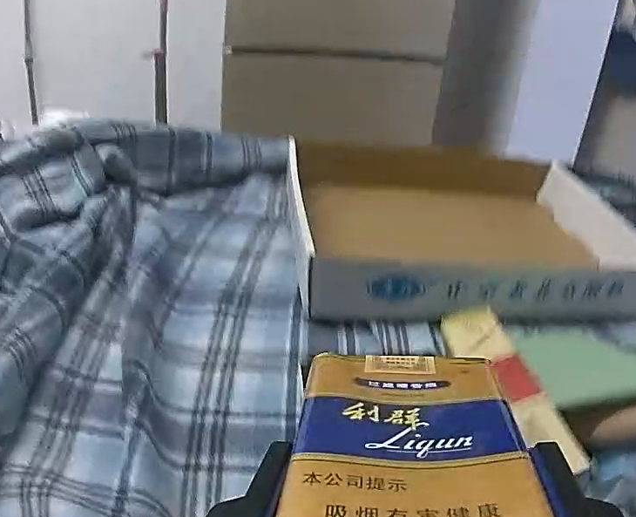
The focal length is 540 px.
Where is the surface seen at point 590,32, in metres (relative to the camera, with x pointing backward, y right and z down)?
(-1.245, 0.713, -0.647)

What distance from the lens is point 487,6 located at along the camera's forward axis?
4.924 ft

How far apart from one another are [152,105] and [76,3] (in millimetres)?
444

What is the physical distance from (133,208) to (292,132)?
93.1 centimetres

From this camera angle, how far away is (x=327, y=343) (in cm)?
28.0

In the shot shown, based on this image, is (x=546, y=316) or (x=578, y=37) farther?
(x=578, y=37)

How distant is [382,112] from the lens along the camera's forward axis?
1263 millimetres

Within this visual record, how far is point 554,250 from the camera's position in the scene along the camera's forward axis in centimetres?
38.9

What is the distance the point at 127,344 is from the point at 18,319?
0.210ft

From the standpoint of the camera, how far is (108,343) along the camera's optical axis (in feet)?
0.87

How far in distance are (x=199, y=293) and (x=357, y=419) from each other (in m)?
0.22

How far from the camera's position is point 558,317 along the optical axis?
1.016 feet

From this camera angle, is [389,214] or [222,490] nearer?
[222,490]

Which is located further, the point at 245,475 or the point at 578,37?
the point at 578,37

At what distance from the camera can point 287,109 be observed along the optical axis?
123.8cm

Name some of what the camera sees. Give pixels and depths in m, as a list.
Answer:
- gold cigarette pack (415,504): 0.085 m

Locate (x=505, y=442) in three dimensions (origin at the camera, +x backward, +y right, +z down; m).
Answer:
(-0.100, 0.038, 0.038)

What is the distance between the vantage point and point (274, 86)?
1.21m
